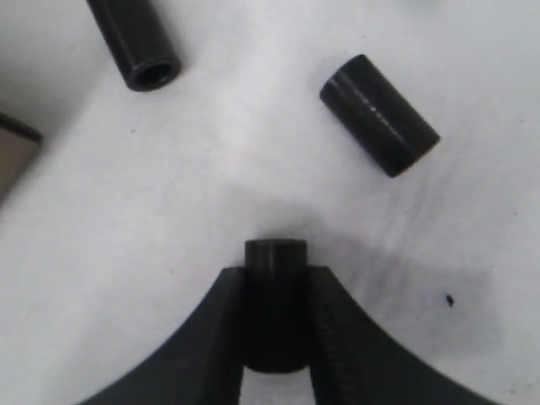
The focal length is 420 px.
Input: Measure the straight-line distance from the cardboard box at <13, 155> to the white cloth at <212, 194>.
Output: roughly 6.0 centimetres
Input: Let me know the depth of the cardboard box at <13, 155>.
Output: roughly 12.6 centimetres
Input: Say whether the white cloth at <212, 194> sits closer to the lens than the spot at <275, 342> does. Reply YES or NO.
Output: NO
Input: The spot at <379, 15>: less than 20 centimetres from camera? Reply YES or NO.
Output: YES
